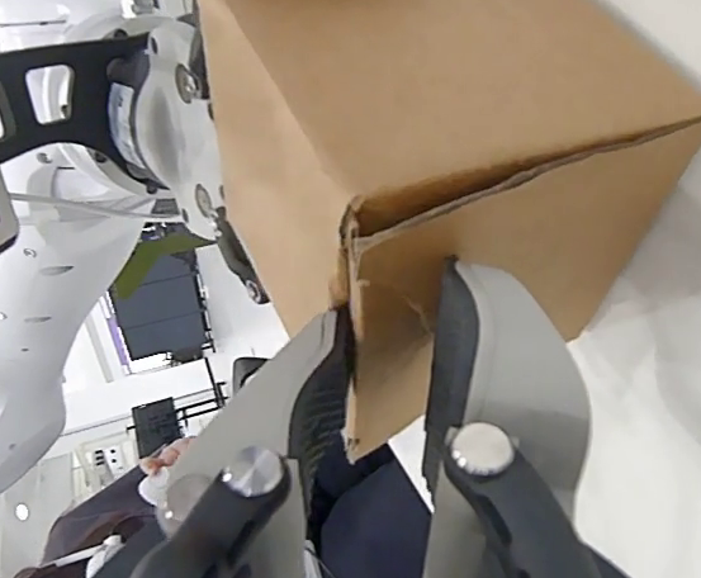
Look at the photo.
Input: The carton seen at 420,86 is how far from the camera in cm?
Output: 10.8 cm
Input: Distance from camera to point 233,77: does it exceed 5.9 cm? (yes/no)
Output: yes
Input: Does point 6,257 appear closer to the camera than point 335,132 in this picture? (yes/no)
Output: no
Input: Depth to point 250,208, please. I need it in cm.
Output: 14.8 cm
